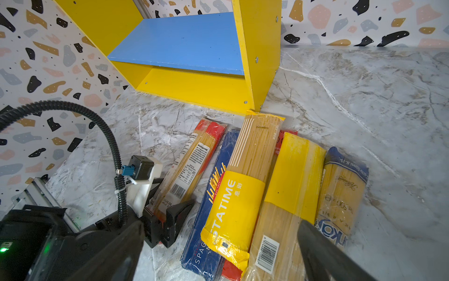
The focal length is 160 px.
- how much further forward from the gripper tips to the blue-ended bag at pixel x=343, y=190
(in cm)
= 12.7
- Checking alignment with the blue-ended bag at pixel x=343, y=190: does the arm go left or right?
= right
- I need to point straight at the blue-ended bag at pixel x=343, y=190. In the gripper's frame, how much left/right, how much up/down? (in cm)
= right: 19.8 / down: 9.6
